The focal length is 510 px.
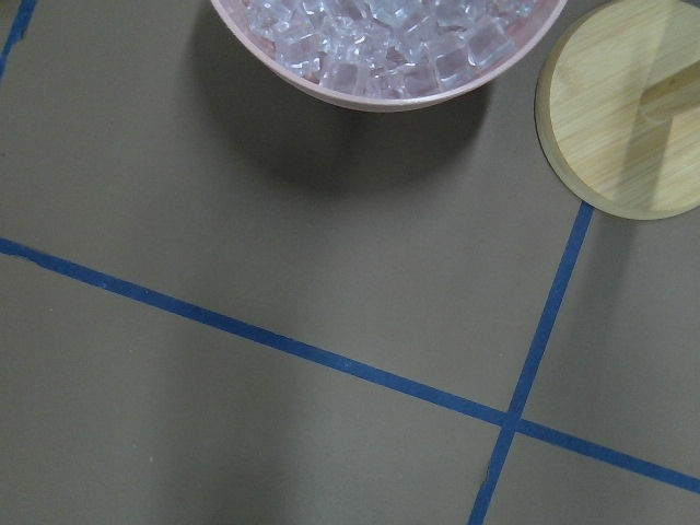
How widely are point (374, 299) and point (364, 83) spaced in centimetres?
13.8

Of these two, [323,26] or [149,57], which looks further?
[149,57]

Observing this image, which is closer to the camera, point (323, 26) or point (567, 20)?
point (323, 26)

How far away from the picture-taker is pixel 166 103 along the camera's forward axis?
338mm

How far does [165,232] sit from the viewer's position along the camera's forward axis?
1.107ft

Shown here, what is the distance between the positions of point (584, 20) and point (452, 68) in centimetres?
12.3

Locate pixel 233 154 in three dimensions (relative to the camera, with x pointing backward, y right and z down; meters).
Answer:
(-0.339, -0.079, -0.071)

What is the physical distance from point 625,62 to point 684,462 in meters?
0.277

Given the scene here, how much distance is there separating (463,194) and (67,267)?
0.269 m

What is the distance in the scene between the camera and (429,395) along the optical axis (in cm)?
34.4

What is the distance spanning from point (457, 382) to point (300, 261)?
135mm

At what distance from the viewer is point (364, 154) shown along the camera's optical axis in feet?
1.125

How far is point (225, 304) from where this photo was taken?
339 mm

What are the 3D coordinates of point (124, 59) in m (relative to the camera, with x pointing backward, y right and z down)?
(-0.337, -0.152, -0.134)

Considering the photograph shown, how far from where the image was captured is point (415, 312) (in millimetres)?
344

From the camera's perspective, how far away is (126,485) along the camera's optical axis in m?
0.335

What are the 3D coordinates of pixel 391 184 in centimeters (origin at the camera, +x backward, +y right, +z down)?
(-34.3, 2.7, -5.2)

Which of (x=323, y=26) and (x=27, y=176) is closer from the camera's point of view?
(x=323, y=26)

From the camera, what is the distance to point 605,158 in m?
0.338

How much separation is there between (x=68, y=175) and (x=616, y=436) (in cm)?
41.1

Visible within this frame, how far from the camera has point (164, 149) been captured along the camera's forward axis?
33.8 cm
